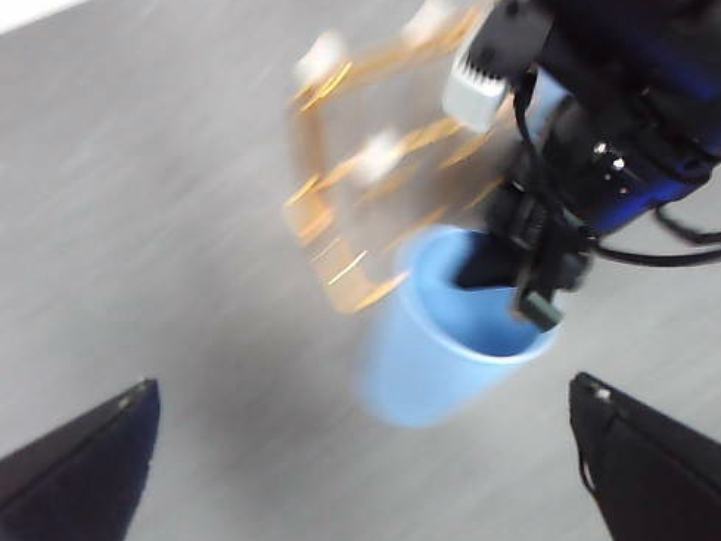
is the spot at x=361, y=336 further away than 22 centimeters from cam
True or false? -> true
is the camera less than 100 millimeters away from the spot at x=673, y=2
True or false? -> false
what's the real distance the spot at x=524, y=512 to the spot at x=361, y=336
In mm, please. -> approx. 170 millimeters
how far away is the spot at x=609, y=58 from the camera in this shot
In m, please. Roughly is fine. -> approx. 0.27 meters
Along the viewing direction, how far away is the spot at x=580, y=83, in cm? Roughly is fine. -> approx. 29 centimeters
